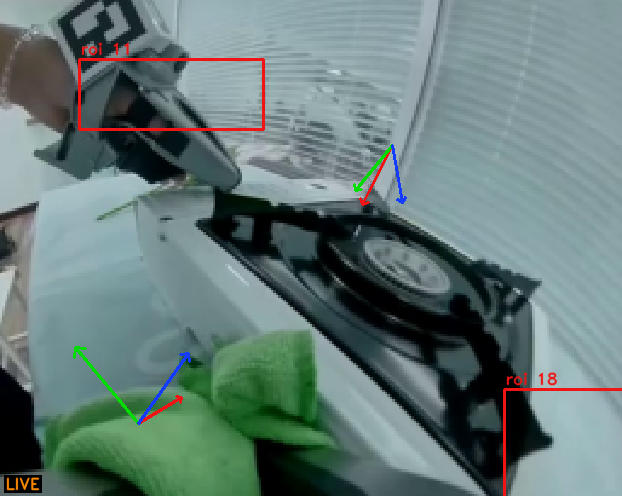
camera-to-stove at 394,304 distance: 12.6 centimetres
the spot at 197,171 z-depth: 19.2 centimetres
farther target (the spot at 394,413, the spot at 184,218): the spot at 184,218
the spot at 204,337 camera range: 12.6 centimetres
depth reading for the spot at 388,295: 12.8 centimetres
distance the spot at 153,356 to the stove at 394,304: 16.1 centimetres
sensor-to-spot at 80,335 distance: 12.8 centimetres
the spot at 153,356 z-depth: 13.8 centimetres
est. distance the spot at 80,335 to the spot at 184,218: 12.8 centimetres
